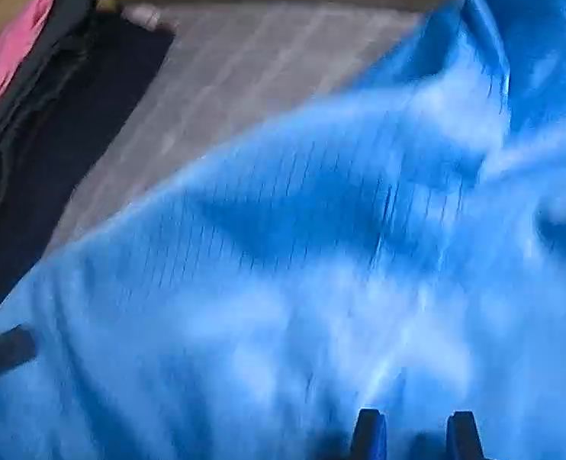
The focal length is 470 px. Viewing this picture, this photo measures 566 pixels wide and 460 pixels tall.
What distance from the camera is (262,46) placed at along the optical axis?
0.976ft

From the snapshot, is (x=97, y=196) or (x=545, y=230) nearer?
(x=545, y=230)

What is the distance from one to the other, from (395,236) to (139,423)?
10.3 centimetres

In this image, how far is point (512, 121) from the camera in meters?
0.144

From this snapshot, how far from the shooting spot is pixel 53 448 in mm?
148

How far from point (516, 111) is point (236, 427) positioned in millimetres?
137

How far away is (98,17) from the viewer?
313 mm

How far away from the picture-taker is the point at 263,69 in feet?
0.922

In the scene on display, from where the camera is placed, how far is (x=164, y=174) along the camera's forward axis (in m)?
0.283

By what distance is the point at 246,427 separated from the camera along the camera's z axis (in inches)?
5.14

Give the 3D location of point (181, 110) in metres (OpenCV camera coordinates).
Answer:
(-0.072, -0.082, 0.312)

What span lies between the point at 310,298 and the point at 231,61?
0.221 meters

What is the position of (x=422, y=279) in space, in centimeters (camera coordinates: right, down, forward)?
(4.1, 1.5, 13.5)

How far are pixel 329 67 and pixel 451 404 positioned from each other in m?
0.191

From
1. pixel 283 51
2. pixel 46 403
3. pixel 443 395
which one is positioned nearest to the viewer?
pixel 443 395

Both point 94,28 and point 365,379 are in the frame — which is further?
point 94,28

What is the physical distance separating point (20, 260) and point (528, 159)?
32.9 centimetres

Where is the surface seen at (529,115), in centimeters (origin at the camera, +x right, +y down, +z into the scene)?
(8.1, -4.2, 14.2)

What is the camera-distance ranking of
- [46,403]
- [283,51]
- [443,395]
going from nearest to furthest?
[443,395] → [46,403] → [283,51]

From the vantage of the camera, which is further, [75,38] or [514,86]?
[75,38]

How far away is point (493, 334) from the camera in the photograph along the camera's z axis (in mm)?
119

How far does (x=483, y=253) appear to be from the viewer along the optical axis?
0.131m

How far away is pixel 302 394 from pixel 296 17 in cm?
25.1
